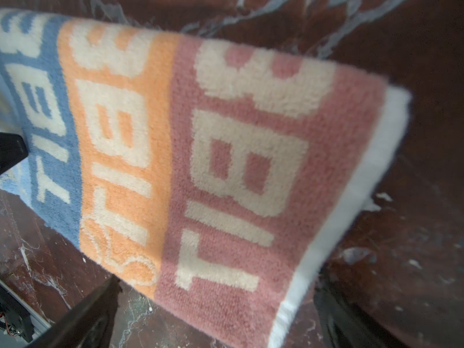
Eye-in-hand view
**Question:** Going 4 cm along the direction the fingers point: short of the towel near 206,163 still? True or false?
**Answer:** False

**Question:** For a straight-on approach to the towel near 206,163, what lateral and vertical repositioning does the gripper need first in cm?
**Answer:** 0.2 to the left, then 5.3 up

